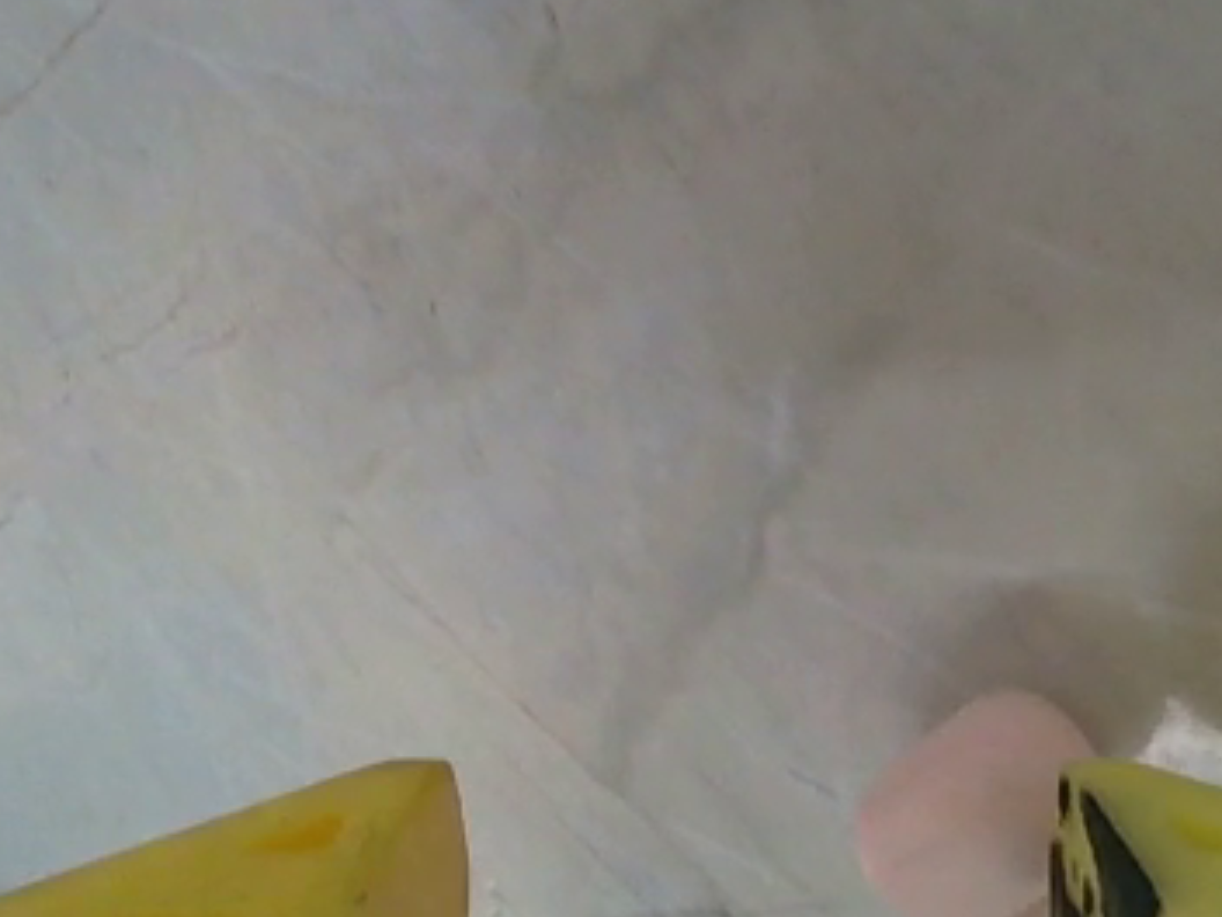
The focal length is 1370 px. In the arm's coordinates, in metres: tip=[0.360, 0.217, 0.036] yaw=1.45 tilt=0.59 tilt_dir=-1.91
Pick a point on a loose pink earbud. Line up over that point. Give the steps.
Loose pink earbud: at (977, 835)
Going straight down, the gripper lands at: (913, 663)
Error right in the picture ≈ 0.010 m
Error up in the picture ≈ -0.007 m
Picture right, in the arm's axes = (cos(yaw), sin(yaw)) = (cos(1.45), sin(1.45)) = (0.121, 0.993)
Picture up, in the arm's axes = (-sin(yaw), cos(yaw)) = (-0.993, 0.121)
Move = error right * picture right + error up * picture up = 0.010 * (0.121, 0.993) + (-0.007) * (-0.993, 0.121) = (0.008, 0.009) m
Goal = tip + move = (0.360, 0.217) + (0.008, 0.009) = (0.368, 0.226) m
Distance to move = sqrt(0.008^2 + 0.009^2) = 0.012 m
Lined up before the move (within 0.02 m)? 0.012 < 0.02, so yes
